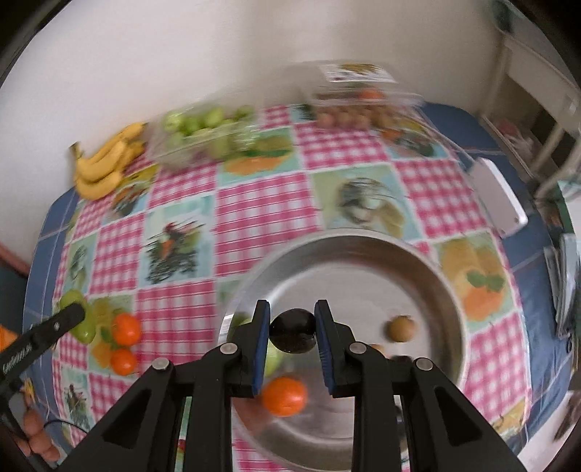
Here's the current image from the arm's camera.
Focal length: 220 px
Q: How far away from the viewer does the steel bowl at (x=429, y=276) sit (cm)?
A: 18.1 centimeters
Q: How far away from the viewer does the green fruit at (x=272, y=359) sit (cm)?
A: 16.9 centimeters
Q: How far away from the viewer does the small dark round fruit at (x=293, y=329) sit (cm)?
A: 11.3 centimeters
